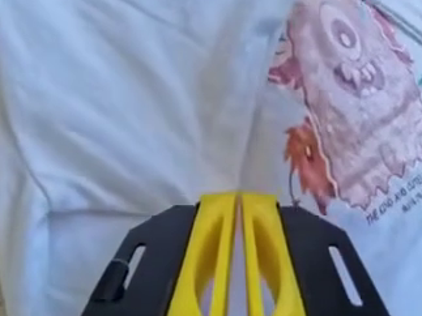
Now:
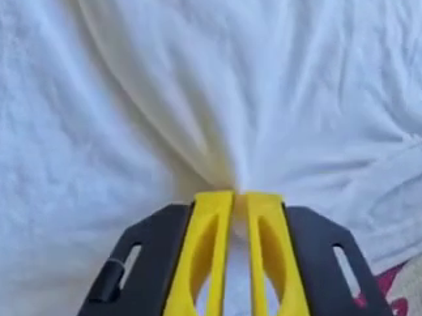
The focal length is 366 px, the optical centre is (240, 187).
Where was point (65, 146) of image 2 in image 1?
out of view
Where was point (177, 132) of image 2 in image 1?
out of view
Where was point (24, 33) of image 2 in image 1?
out of view
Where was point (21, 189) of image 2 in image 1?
out of view
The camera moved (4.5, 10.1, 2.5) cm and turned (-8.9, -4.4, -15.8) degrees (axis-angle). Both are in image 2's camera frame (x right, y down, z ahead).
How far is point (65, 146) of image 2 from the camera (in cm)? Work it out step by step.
In image 1: out of view, so can't triangulate
Depth ≈ 18.0 cm
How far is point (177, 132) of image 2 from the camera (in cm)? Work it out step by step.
In image 1: out of view, so can't triangulate
Depth ≈ 20.0 cm
